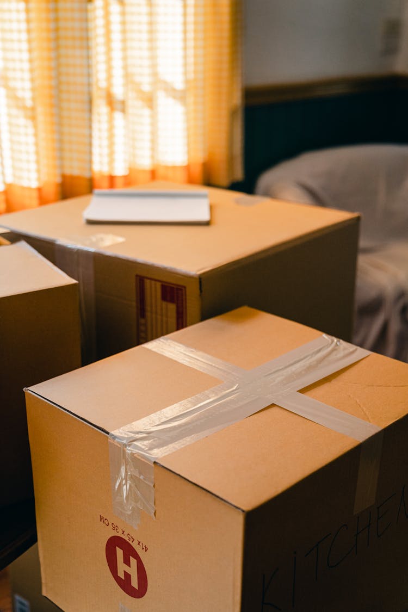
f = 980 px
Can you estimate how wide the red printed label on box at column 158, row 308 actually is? roughly 0.11 metres
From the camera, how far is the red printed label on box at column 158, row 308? roughly 1.90 metres
